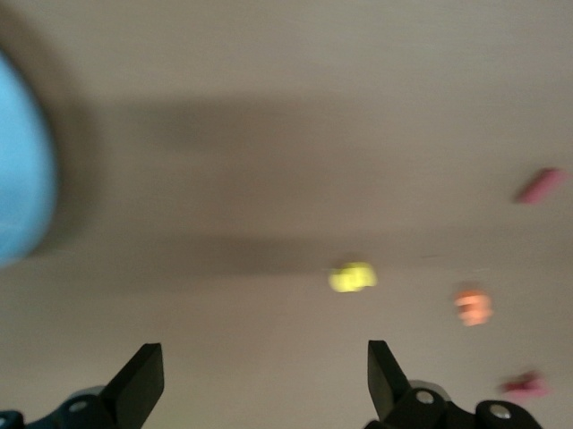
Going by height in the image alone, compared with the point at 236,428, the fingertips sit higher.
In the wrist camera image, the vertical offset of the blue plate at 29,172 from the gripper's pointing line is 87 mm up.
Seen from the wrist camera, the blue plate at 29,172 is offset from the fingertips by 165 mm to the left.
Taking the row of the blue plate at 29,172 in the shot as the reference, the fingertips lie below it.
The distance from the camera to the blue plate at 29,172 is 231 mm.
